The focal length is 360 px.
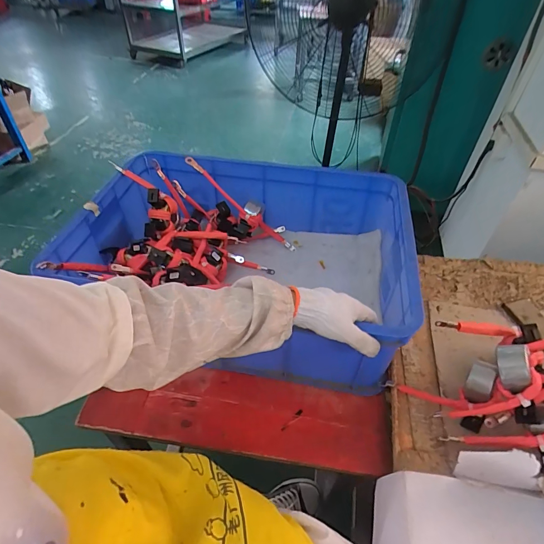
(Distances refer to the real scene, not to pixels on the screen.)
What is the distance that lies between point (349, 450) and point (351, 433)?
27 millimetres

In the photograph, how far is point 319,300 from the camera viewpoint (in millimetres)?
465

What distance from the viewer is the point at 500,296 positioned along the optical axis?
28.83 inches

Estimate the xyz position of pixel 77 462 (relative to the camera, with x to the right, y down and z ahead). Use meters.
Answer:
(-0.235, 0.230, 0.431)

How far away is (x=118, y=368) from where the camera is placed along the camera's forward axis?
1.134 ft

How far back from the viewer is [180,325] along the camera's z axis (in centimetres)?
39.7

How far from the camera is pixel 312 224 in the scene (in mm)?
875

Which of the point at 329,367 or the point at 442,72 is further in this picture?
the point at 442,72

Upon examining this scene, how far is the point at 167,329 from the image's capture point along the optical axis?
0.38 metres

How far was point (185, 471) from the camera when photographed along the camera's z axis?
1.505 ft

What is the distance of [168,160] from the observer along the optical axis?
0.83 m

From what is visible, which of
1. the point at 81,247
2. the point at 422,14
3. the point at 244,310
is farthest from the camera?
the point at 422,14

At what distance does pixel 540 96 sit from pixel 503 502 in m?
1.25

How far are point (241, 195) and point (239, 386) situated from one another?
1.493 feet

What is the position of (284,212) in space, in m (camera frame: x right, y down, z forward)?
(0.031, -0.145, 0.868)

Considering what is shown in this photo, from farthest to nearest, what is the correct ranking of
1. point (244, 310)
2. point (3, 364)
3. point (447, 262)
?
1. point (447, 262)
2. point (244, 310)
3. point (3, 364)

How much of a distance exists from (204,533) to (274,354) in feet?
0.93

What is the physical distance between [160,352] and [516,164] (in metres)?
1.40

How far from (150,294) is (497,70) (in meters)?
1.75

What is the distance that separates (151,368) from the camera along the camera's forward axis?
36.3 centimetres

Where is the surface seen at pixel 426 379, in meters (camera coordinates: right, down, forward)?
(0.263, 0.183, 0.608)

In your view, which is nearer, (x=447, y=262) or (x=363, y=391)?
(x=363, y=391)

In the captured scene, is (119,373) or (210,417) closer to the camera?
(119,373)
